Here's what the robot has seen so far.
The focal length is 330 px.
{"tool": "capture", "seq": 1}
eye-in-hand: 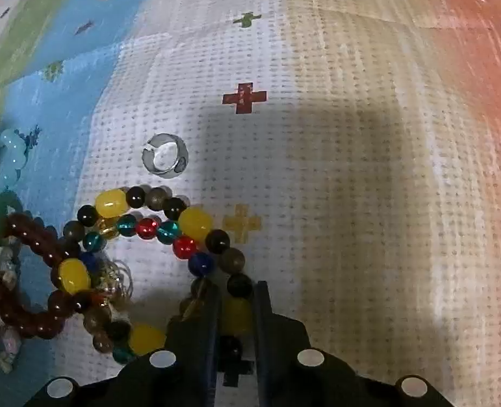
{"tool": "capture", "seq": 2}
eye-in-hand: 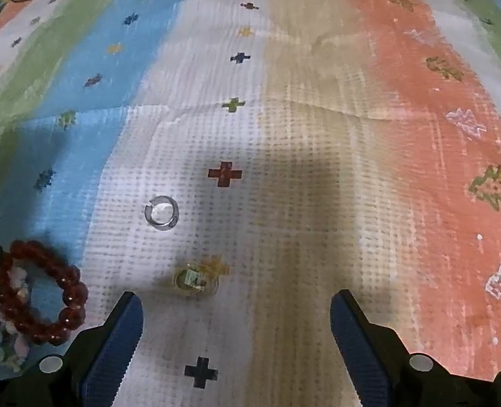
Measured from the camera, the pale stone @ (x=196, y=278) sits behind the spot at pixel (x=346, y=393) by 3.5cm.
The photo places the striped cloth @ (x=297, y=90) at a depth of 24.0cm.
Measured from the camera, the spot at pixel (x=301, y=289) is 16.8cm away.
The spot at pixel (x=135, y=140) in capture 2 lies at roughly 22.5cm from the camera.
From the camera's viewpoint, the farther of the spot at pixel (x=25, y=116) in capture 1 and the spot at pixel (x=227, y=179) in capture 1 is the spot at pixel (x=25, y=116) in capture 1.
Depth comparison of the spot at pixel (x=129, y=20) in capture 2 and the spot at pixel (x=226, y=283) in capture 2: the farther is the spot at pixel (x=129, y=20) in capture 2.
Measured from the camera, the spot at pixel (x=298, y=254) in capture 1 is 11.9cm away.
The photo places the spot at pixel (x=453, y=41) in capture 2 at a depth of 29.2cm.
